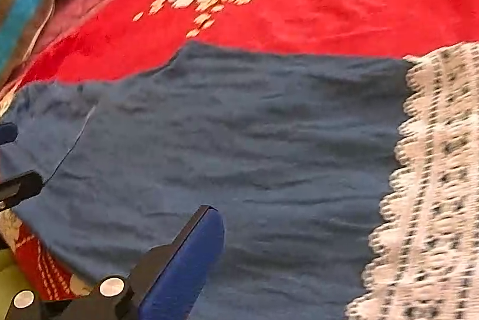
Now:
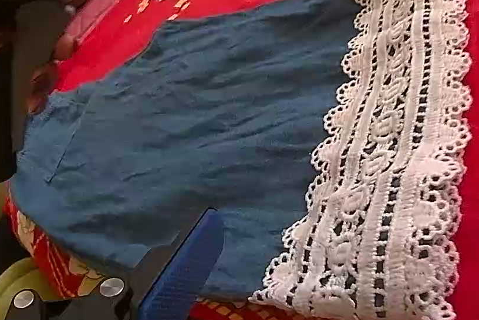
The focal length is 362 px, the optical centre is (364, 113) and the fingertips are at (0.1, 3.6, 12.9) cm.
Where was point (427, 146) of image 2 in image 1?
out of view
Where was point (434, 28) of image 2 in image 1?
out of view
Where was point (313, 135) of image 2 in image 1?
[371, 217]
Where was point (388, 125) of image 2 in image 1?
[449, 225]
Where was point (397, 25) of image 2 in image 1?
[453, 123]
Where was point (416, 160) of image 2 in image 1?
out of view
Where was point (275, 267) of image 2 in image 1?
out of view
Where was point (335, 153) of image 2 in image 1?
[395, 241]
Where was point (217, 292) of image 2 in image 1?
out of view
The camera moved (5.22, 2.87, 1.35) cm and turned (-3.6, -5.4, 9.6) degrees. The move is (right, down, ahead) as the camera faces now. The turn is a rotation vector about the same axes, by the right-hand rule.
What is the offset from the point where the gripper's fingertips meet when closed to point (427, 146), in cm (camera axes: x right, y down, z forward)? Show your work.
In image 1: out of view, so can't triangulate
Estimated depth: about 12.6 cm
Right of the camera = (x - centre x) * depth / focal length = (427 - 364) * 12.6 / 362 = 2.2 cm
Down from the camera = (y - centre y) * depth / focal length = (146 - 113) * 12.6 / 362 = 1.1 cm
Offset = (right, down, depth) - fingertips = (2.2, 1.1, 12.6) - (0.1, 3.6, 12.9) = (2.1, -2.5, -0.3) cm
Between the fingers? no
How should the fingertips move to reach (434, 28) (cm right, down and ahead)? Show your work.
In image 1: out of view, so can't triangulate
Estimated depth: about 16.6 cm
Right of the camera = (x - centre x) * depth / focal length = (434 - 364) * 16.6 / 362 = 3.2 cm
Down from the camera = (y - centre y) * depth / focal length = (28 - 113) * 16.6 / 362 = -3.9 cm
Offset = (right, down, depth) - fingertips = (3.2, -3.9, 16.6) - (0.1, 3.6, 12.9) = (3.1, -7.5, 3.7) cm
Between the fingers? no
